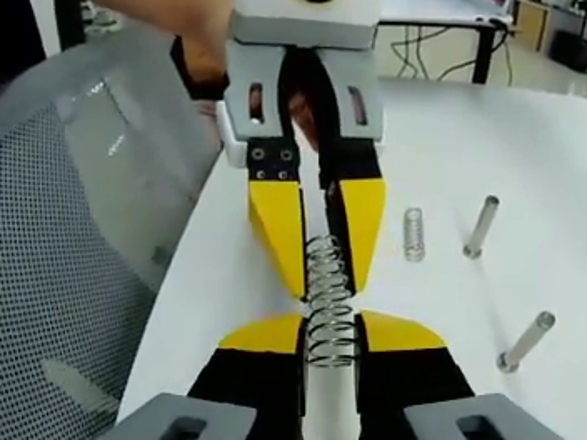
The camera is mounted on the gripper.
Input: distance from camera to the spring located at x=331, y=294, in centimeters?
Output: About 13.3 centimeters.
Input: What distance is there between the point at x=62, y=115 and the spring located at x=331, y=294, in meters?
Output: Straight line: 0.240 meters.
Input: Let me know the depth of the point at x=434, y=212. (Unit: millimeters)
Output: I'd say 313 millimeters.
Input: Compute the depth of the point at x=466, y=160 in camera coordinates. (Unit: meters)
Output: Looks like 0.379 meters.
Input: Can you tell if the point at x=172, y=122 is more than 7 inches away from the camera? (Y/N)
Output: Y.
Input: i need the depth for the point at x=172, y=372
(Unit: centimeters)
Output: Somewhere near 20.3 centimeters.
